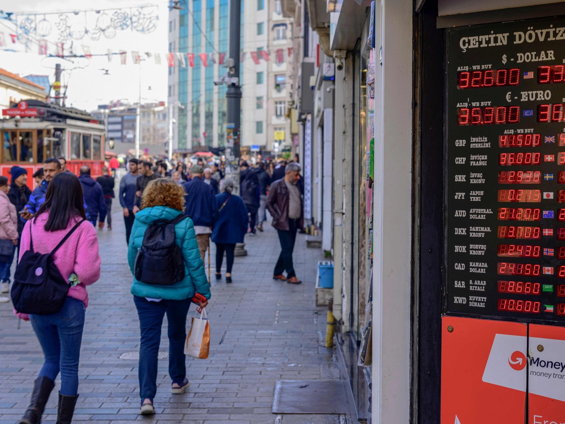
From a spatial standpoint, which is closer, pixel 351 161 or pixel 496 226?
pixel 496 226

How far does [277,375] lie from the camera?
6.41 m

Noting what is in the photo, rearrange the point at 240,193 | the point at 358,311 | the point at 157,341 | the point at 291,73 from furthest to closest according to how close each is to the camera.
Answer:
the point at 291,73 → the point at 240,193 → the point at 358,311 → the point at 157,341

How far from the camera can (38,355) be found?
23.0 ft

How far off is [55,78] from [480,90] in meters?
28.6

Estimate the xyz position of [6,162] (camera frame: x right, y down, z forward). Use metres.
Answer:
(-9.14, -1.65, 23.07)

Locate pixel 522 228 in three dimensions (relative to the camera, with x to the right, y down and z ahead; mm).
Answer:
(1099, 74, 3149)

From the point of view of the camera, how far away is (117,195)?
41.2 m

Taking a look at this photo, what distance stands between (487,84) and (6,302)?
8.22 m

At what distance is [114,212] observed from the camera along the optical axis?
27.7 metres

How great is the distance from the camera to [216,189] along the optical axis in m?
20.7

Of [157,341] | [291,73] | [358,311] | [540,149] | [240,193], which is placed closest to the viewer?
[540,149]

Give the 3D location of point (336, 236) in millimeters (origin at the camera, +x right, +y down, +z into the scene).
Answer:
(605, 274, 7732)

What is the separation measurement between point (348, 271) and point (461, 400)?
4.00 m

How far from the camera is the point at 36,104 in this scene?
23352mm

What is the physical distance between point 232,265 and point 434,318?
844 centimetres

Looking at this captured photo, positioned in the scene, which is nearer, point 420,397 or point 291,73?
point 420,397

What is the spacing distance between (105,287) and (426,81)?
8.59 meters

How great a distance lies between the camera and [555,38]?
3089 mm

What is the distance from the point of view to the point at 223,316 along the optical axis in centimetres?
893

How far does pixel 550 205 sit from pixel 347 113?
4.35 metres

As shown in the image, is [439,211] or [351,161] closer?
[439,211]

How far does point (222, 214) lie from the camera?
436 inches
